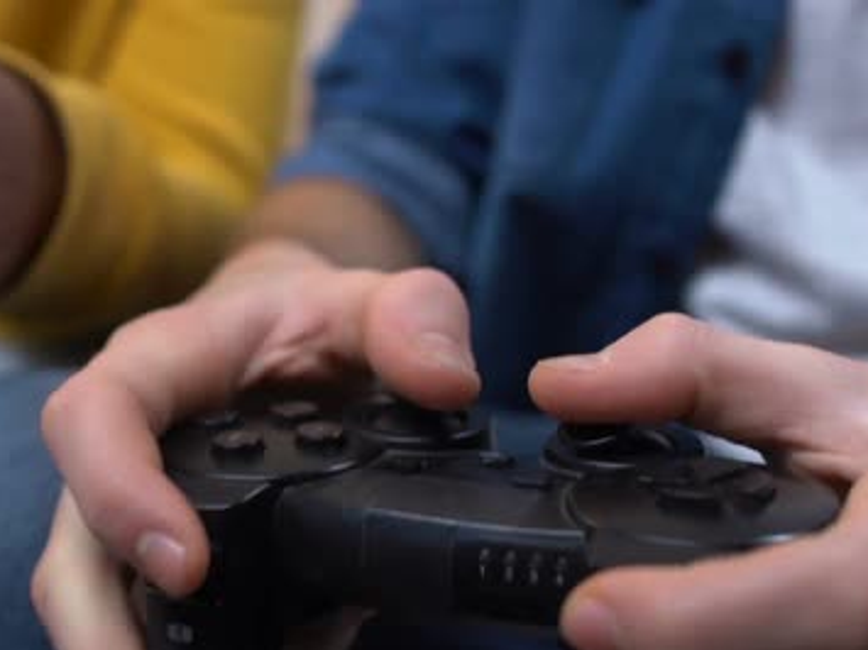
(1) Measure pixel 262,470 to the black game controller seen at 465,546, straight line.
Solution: I get 56 mm.
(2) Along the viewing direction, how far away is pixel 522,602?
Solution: It's roughly 478 mm from the lens.
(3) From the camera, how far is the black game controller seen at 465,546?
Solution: Maybe 483 mm.
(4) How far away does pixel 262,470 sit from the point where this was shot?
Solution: Approximately 511 mm.
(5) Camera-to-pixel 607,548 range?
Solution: The camera is 465 mm from pixel 607,548.
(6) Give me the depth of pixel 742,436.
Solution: It's 503 mm away.
